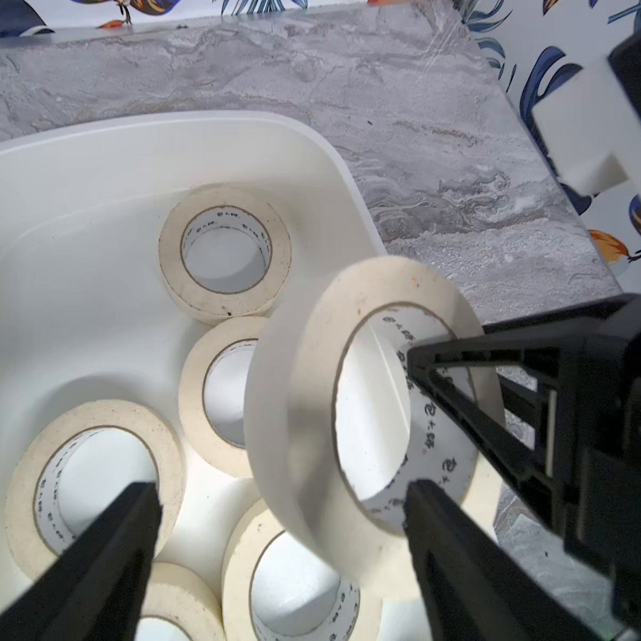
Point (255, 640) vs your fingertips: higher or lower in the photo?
In the photo, point (255, 640) appears lower than the fingertips.
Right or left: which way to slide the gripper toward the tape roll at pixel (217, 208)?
Pretty sure it's left.
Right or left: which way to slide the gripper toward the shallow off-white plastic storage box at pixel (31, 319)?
Pretty sure it's left.
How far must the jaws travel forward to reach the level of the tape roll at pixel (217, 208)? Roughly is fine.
Roughly 27 cm ahead of the tips.
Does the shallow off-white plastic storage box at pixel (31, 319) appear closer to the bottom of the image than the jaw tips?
No.
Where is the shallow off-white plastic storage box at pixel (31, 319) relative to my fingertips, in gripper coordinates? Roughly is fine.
It's 21 cm to the left, 6 cm down and 20 cm forward.
